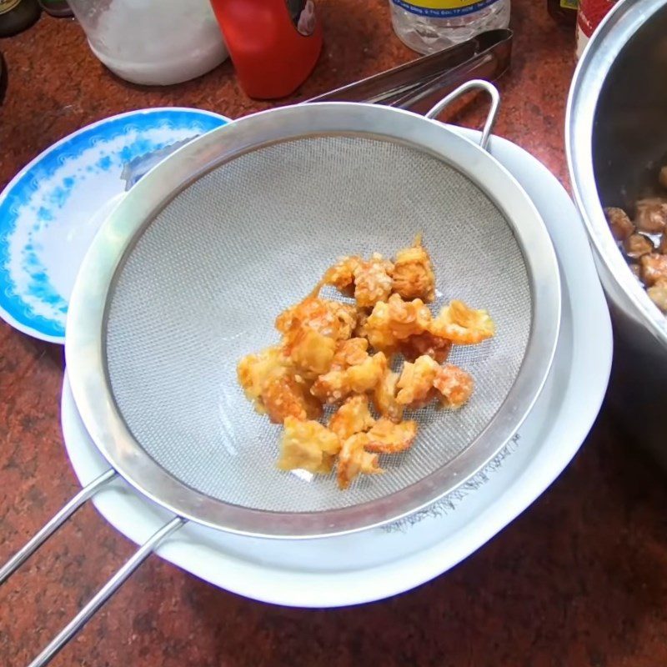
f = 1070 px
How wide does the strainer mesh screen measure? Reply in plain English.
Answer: 18.1cm, roughly.
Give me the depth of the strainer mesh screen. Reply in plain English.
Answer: Its depth is about 55.8cm.
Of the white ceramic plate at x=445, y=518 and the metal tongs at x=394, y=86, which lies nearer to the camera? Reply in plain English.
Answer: The white ceramic plate is nearer.
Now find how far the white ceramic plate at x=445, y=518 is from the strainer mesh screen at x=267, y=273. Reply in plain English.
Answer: Estimated: 17.3cm.
